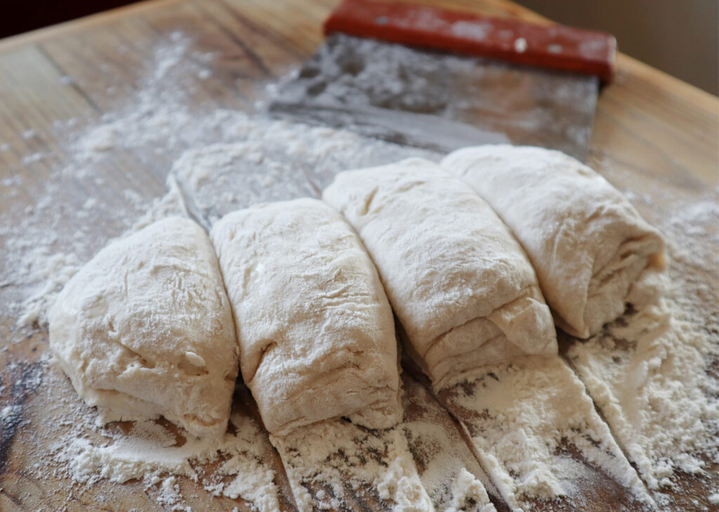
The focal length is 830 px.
[request] wondering how long the metal blade near x=439, y=97 is
No need to be exact. Spell it out.
[reply] Six inches.
[request] Tell me the distance from the viewpoint to the metal blade near x=439, y=97. No need to be exact. Spell it out.
[reply] Sixteen inches.
[request] How far is the dough piece near x=307, y=317 located from the metal blade near x=439, y=97? No need to be exact. Spell it out.
[reply] Seven inches.
[request] Say the depth of the dough piece near x=307, y=317. No need to be exact. Spell it out.
[reply] Eleven inches.
